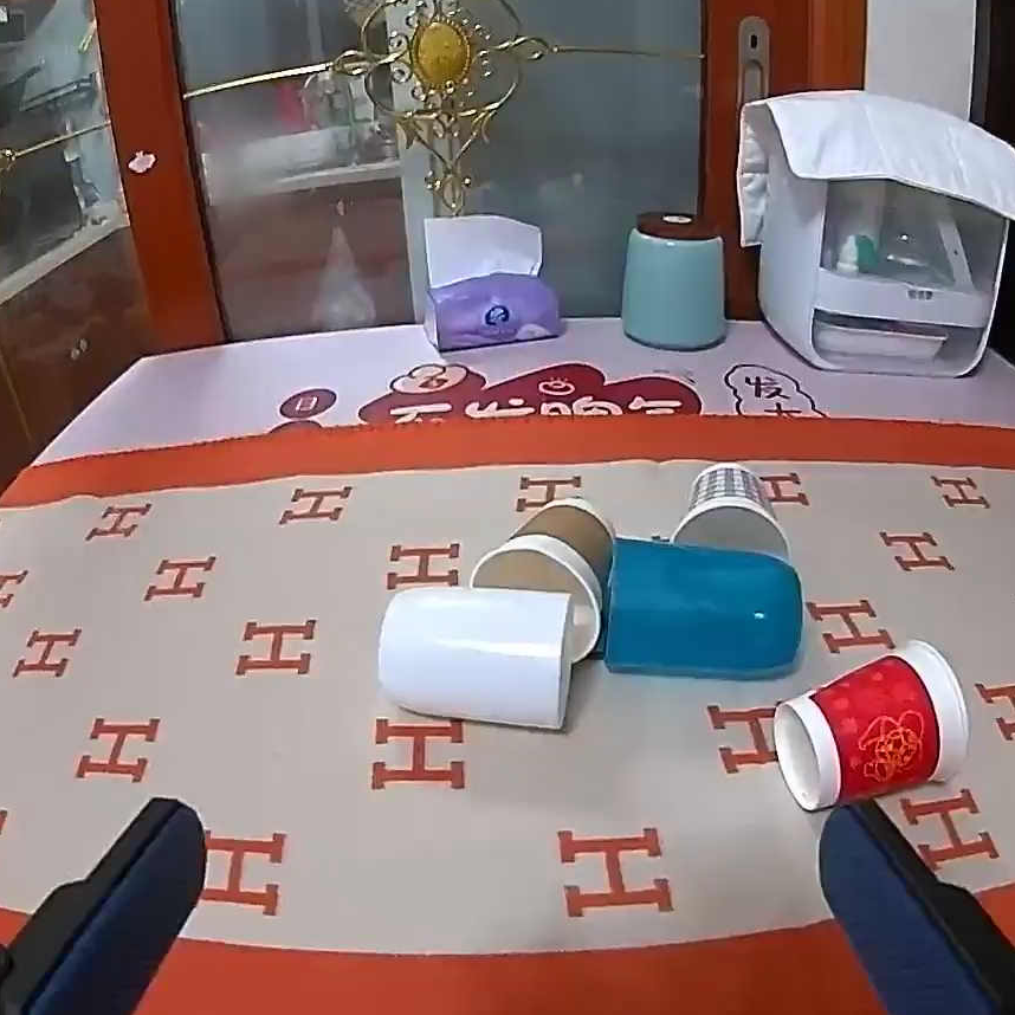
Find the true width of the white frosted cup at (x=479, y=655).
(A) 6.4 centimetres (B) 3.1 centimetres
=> A
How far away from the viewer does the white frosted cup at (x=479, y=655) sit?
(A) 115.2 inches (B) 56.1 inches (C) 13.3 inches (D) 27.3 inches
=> C
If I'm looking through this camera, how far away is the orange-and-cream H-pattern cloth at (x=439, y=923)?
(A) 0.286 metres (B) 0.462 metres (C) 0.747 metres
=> A
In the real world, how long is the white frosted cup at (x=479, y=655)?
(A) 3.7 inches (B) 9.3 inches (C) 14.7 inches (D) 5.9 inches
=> A
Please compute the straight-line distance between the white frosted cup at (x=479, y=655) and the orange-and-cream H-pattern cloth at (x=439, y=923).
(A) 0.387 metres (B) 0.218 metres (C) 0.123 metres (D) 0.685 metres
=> C
